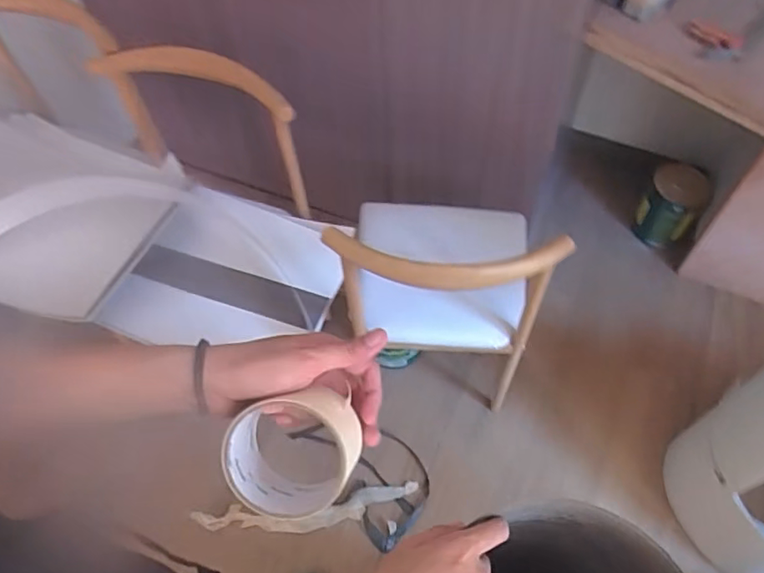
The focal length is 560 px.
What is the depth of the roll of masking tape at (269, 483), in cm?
39.4
